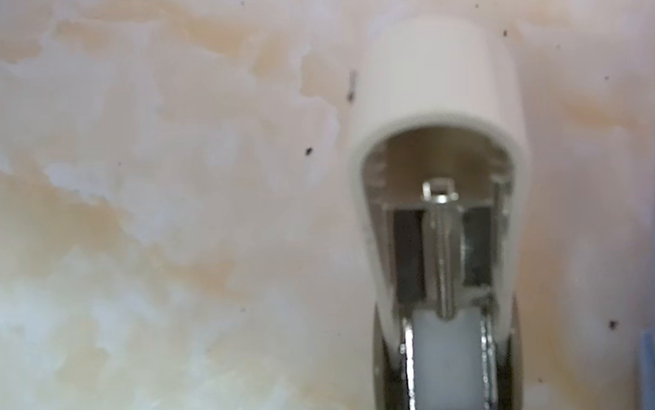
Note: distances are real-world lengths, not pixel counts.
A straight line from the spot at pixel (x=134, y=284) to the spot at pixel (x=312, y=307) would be 1.6 in long.
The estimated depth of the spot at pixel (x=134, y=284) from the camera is 5.5 in.
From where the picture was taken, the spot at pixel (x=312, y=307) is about 5.1 in away.
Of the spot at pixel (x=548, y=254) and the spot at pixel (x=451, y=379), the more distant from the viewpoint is the spot at pixel (x=548, y=254).
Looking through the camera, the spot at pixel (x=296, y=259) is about 5.2 in away.
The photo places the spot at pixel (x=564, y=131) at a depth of 4.8 in.
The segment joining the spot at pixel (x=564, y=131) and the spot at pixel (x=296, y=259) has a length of 2.7 in.
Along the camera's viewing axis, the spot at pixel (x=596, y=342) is 4.5 in out.
